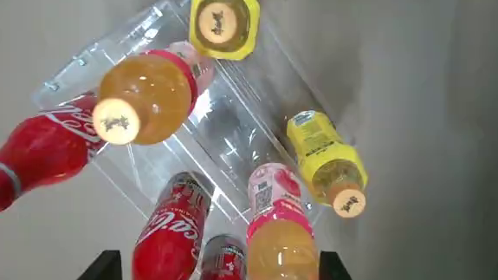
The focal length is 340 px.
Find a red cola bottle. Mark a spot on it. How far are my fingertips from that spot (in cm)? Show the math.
Where the fingertips would meet: pixel (222, 256), depth ≈ 15.6 cm
Red cola bottle: pixel (54, 142), depth ≈ 22.1 cm
Forward = object depth − fingertip depth = 22.1 − 15.6 = 6.5 cm
Right of the fingertips ≈ -11.4 cm
Down from the fingertips ≈ -5.4 cm
Total distance = √(forward² + right² + down²) = √(6.5² + (-11.4)² + (-5.4)²) = 14.2 cm
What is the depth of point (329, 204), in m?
0.335
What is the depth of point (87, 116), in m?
0.258
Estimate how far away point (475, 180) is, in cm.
52.2
